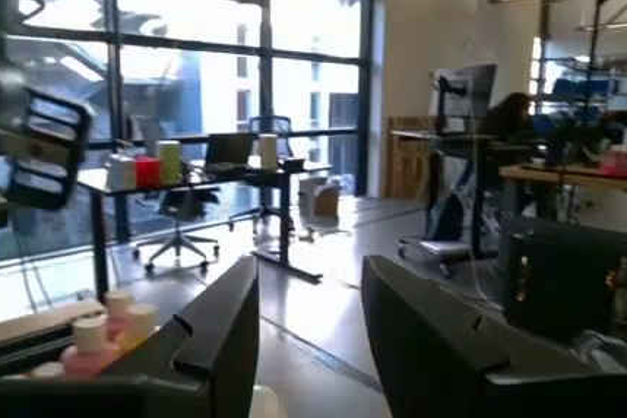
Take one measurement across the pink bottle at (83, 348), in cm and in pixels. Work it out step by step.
Actual span: about 3.9 cm
Edges: (62, 357), (106, 340)
Apparent span = sqrt((106 - 62)^2 + (357 - 340)^2) = 47 px
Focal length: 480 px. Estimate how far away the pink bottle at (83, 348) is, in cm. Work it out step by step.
Depth = focal length * actual span / apparent span = 480 * 3.9 / 47 = 39.8 cm
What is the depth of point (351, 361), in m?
2.246
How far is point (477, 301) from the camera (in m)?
2.901
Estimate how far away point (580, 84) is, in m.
4.154
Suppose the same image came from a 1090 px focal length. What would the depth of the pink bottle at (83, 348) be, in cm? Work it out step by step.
Depth = focal length * actual span / apparent span = 1090 * 3.9 / 47 = 90.4 cm
